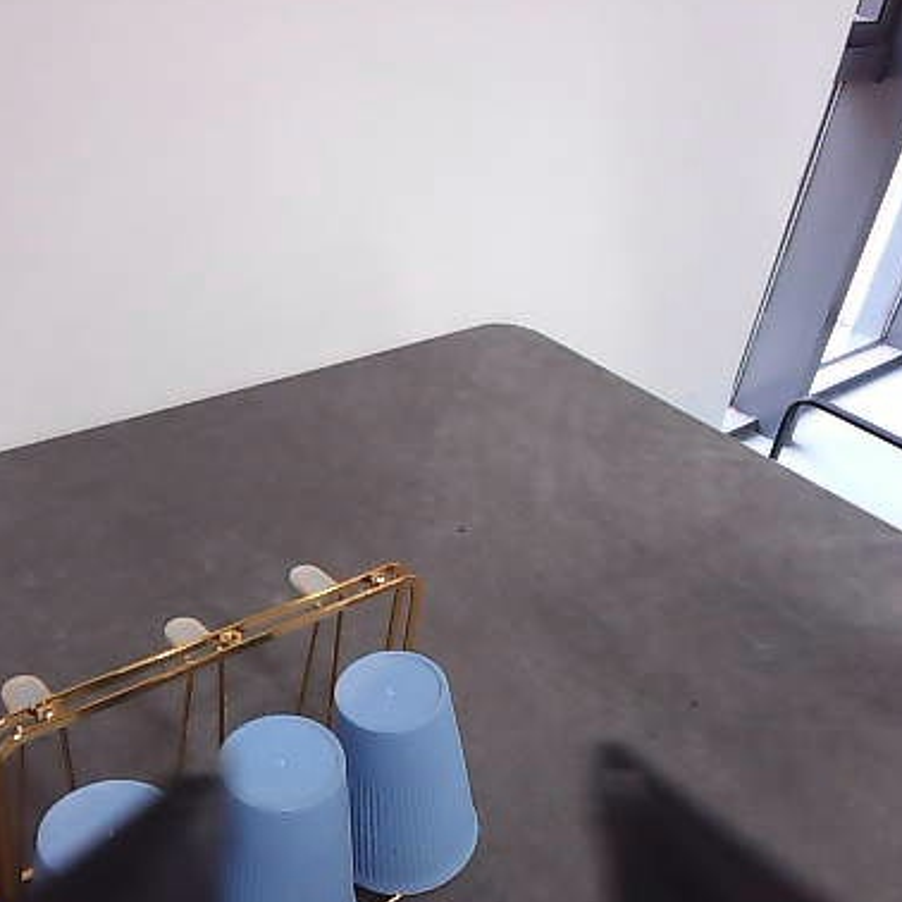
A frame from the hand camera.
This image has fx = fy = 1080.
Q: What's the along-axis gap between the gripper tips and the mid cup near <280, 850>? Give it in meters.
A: 0.284 meters
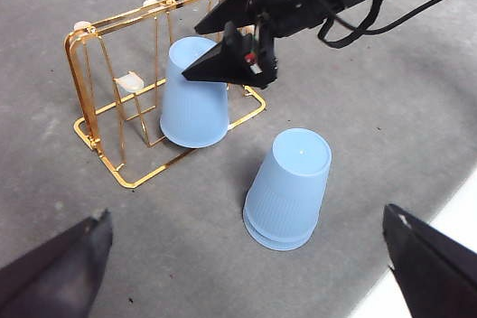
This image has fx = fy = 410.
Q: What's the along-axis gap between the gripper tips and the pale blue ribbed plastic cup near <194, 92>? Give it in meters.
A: 0.304 meters
